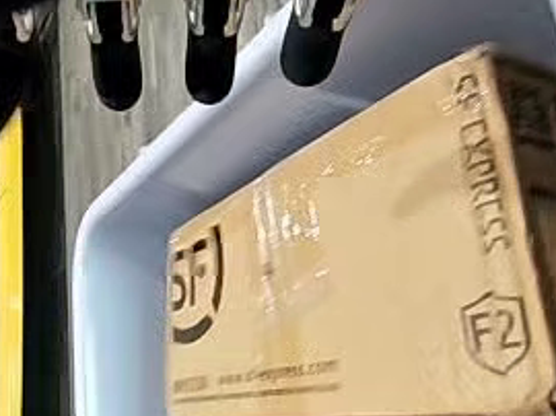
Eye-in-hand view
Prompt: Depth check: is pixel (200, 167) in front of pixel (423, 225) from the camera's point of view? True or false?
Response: False.

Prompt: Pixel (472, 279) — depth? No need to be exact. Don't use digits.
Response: Twenty-three centimetres.

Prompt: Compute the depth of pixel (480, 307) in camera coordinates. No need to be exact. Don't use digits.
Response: Twenty-two centimetres.

